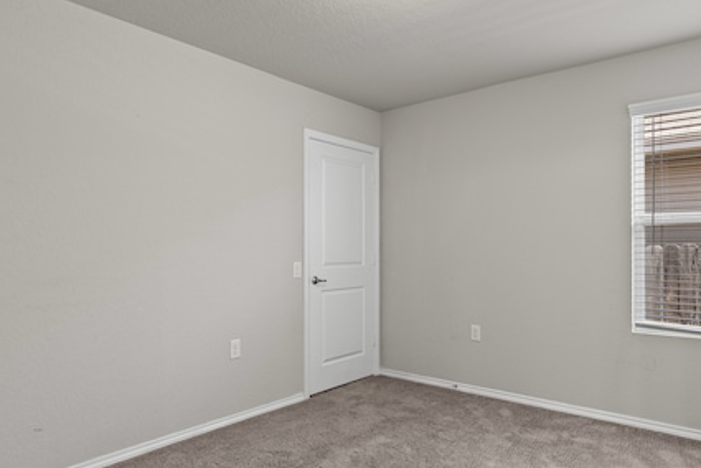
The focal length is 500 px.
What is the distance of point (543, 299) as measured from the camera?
11.7ft

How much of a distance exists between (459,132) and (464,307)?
1430mm

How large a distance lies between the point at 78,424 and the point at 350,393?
1.99m

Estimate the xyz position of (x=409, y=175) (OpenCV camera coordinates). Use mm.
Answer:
(528, -508, 4403)

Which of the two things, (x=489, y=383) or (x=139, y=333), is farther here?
(x=489, y=383)

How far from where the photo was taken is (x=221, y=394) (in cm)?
328

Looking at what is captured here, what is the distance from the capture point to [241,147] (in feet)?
11.4

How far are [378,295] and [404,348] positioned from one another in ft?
1.75

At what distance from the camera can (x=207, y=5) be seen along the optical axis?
105 inches

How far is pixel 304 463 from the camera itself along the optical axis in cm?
267

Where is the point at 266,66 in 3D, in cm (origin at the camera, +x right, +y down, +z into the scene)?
(-58, -115, 353)

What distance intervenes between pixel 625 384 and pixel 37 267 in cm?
353

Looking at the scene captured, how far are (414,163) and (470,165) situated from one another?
0.55 m

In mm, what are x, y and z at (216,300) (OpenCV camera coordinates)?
(-873, 444, 3278)

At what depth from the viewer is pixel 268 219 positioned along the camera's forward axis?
3.63 m

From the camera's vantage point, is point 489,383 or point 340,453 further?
point 489,383

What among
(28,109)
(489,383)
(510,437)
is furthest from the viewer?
(489,383)

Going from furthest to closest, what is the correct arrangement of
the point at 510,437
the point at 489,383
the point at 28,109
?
1. the point at 489,383
2. the point at 510,437
3. the point at 28,109

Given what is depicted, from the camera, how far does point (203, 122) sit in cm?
325

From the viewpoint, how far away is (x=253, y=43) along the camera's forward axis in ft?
10.3

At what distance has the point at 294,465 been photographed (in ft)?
8.68

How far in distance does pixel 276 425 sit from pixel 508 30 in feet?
9.34
